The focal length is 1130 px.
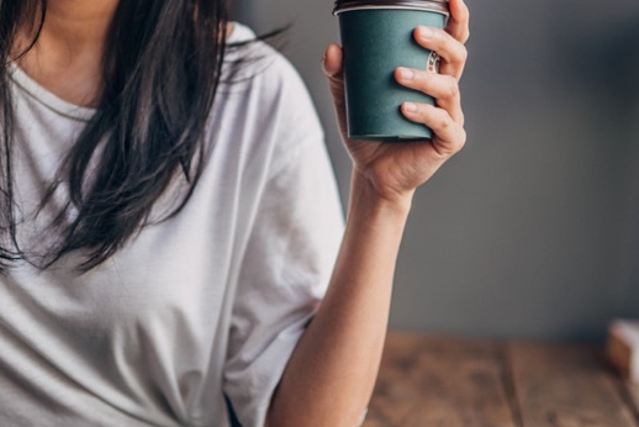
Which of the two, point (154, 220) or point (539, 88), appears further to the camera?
point (539, 88)

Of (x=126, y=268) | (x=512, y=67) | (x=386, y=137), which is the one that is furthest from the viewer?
(x=512, y=67)

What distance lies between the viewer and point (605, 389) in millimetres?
1568

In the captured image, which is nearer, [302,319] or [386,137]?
[386,137]

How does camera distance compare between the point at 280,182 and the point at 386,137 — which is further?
the point at 280,182

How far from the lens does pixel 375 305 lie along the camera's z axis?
1137mm

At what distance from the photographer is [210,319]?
1241 millimetres

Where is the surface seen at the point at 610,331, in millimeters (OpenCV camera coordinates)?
(435, 174, 1730)

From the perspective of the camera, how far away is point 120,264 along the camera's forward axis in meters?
1.19

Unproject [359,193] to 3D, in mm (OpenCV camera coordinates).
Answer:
(39, -20, 1108)

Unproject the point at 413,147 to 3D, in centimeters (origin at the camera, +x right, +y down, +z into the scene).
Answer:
(9, -6, 105)

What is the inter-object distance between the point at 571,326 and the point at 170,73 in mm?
857

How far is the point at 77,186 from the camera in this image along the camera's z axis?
1.20m

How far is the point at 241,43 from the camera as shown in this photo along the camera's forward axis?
1.31m

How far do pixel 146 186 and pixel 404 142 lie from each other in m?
0.30

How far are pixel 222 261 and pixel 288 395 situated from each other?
16 cm

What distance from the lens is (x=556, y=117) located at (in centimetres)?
176

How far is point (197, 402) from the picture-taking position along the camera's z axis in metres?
1.28

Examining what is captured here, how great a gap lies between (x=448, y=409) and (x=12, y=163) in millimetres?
624

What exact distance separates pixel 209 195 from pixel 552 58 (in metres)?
0.73

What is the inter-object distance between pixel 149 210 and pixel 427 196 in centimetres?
69

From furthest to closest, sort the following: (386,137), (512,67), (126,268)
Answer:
(512,67), (126,268), (386,137)

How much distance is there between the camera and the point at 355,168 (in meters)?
1.10
